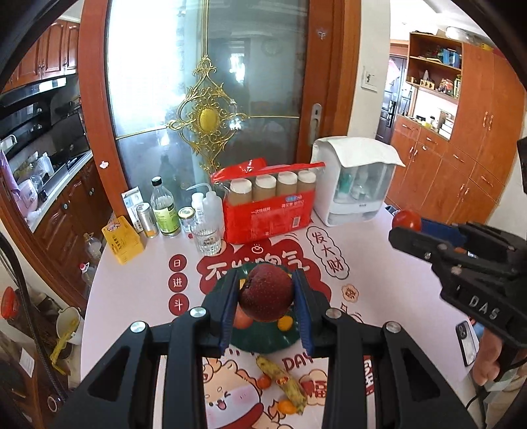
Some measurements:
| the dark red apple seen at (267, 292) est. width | 2.8 centimeters |
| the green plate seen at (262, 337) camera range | 39.2 centimeters |
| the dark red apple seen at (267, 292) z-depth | 10.2 centimeters |
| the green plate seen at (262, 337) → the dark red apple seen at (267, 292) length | 35.9 centimeters |
